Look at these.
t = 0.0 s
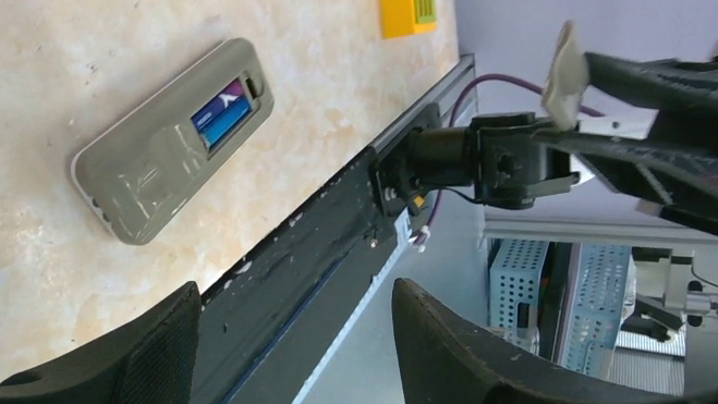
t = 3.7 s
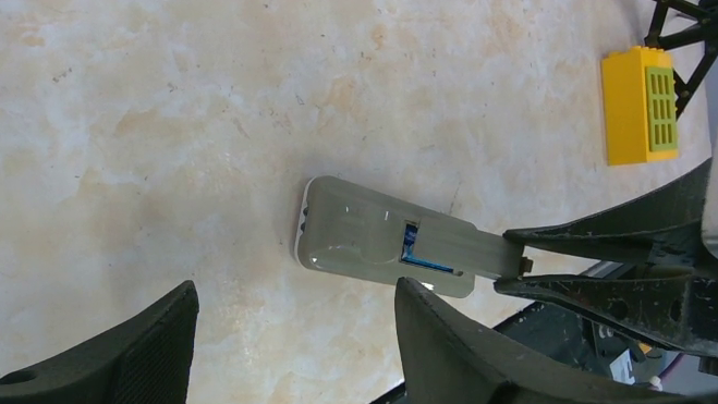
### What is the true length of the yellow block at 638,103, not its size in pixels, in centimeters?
10.1

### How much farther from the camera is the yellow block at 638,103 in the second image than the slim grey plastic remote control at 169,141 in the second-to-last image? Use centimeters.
18.6

